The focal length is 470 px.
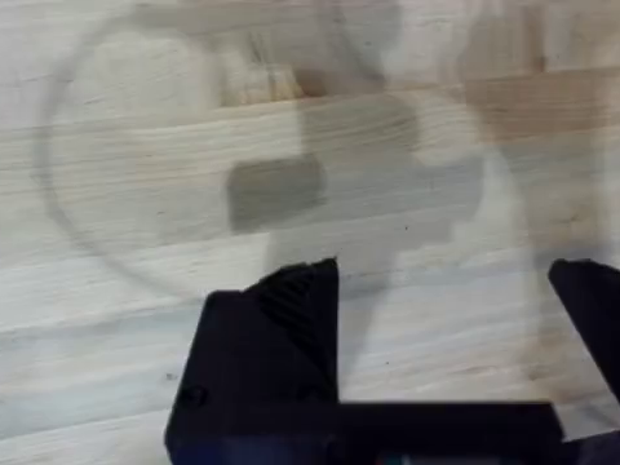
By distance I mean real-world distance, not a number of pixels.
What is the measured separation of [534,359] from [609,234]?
5.11 inches

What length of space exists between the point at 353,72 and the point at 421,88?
2.02 inches

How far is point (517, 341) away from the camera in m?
0.412

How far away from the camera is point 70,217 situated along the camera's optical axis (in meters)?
0.334

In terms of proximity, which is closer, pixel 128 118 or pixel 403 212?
pixel 128 118

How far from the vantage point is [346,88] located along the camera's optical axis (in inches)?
12.93

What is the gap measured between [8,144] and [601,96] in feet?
1.387

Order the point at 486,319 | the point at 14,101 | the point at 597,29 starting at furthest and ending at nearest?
the point at 486,319, the point at 597,29, the point at 14,101

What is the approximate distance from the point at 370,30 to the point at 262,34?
72 mm

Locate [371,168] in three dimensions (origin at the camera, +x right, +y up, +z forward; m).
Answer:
(0.046, 0.047, 0.348)

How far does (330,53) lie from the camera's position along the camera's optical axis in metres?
0.320

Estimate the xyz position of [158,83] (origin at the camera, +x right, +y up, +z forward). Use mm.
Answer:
(-98, 97, 314)

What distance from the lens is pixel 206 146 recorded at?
33.0 cm

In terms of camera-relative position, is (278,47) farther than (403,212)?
No

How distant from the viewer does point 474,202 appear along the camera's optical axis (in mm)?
366

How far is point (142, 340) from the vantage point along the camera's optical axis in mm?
368

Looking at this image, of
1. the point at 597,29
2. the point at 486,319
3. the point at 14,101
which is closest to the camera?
the point at 14,101

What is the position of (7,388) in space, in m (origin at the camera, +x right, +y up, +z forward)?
(-0.227, -0.117, 0.367)

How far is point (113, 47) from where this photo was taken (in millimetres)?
305

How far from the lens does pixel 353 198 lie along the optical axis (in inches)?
13.89

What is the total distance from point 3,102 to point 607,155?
0.437 metres

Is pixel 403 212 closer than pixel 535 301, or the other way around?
pixel 403 212

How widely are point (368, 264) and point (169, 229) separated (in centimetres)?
15.2
